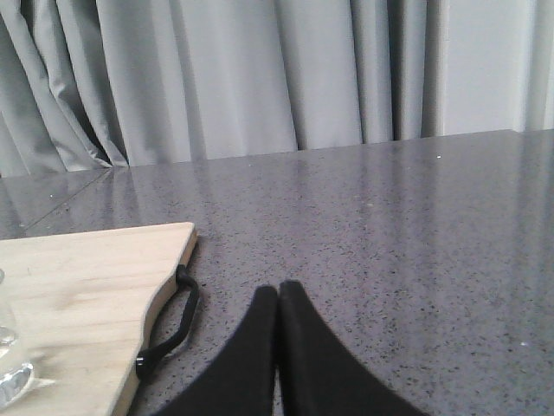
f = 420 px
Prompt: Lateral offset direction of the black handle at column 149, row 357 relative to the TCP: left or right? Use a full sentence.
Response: To line up with the black handle at column 149, row 357, the gripper must shift left.

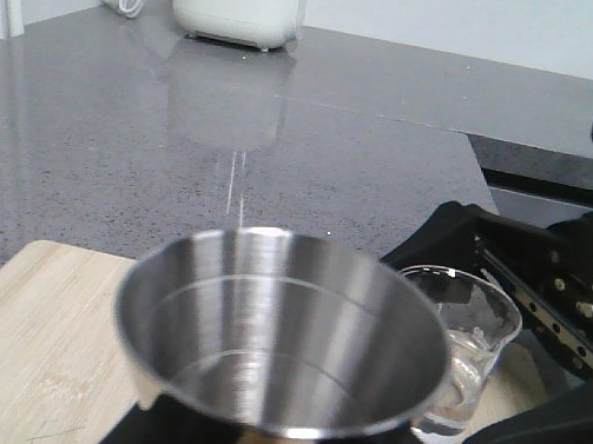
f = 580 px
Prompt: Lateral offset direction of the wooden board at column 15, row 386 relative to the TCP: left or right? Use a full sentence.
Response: To line up with the wooden board at column 15, row 386, the gripper must shift left.

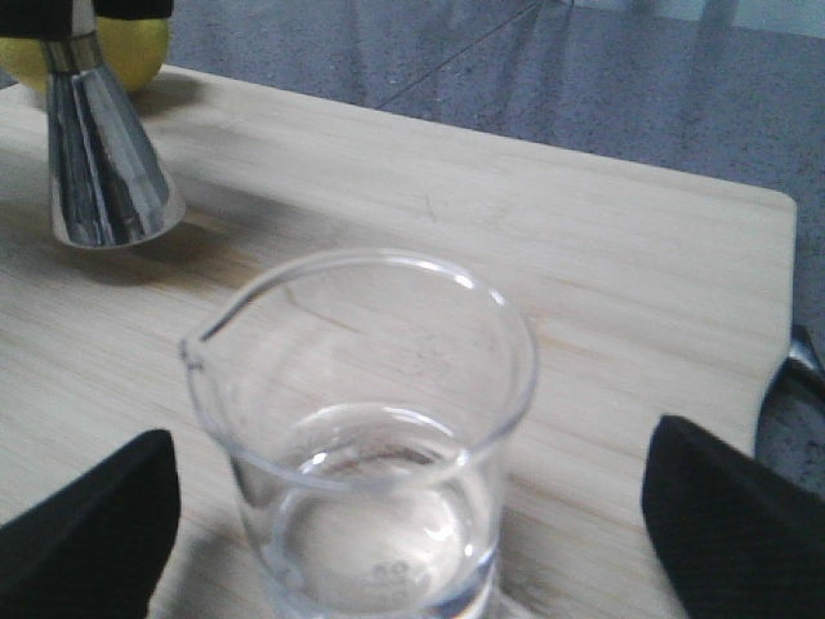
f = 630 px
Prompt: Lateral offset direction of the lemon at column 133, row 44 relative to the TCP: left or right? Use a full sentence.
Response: To line up with the lemon at column 133, row 44, the gripper must shift left.

